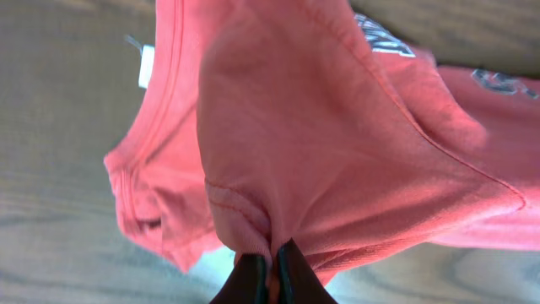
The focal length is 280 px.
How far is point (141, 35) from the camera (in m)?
0.230
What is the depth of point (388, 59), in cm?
23.9
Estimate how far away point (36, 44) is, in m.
0.224
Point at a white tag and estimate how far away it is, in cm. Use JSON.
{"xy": [147, 60], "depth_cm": 23.2}
